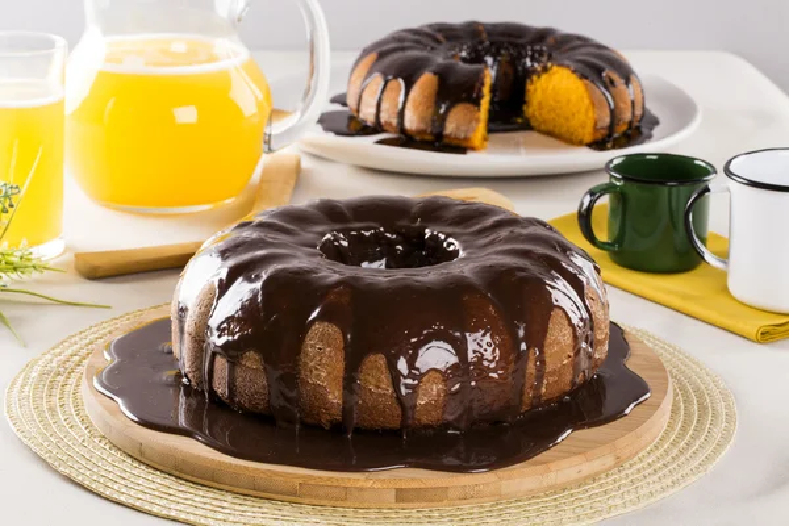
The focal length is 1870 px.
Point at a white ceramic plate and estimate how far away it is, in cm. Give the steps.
Pixel: (500, 146)
Edges: (303, 146), (697, 126)
Size in pixels = √((697 − 303)² + (146 − 126)²) = 395 px
Real size ≈ 31.2 cm
Depth = focal length × real size / size in pixels = 1870 × 31.2 / 395 = 147.7 cm
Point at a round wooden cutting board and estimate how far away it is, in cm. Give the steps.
Pixel: (391, 481)
Edges: (122, 450), (655, 438)
Size in pixels = √((655 − 122)² + (450 − 438)²) = 533 px
Real size ≈ 26.8 cm
Depth = focal length × real size / size in pixels = 1870 × 26.8 / 533 = 94.0 cm
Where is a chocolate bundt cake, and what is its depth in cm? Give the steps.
Pixel: (389, 316)
Edges: (172, 316), (606, 312)
Size in pixels = √((606 − 172)² + (316 − 312)²) = 434 px
Real size ≈ 22.9 cm
Depth = focal length × real size / size in pixels = 1870 × 22.9 / 434 = 98.7 cm
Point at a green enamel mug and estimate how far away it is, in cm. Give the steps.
Pixel: (650, 211)
Edges: (614, 262), (689, 157)
Size in pixels = √((689 − 614)² + (262 − 157)²) = 129 px
Real size ≈ 8.6 cm
Depth = focal length × real size / size in pixels = 1870 × 8.6 / 129 = 124.7 cm
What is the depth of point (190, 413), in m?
0.99
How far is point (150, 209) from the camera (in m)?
1.33
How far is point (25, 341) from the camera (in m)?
1.13
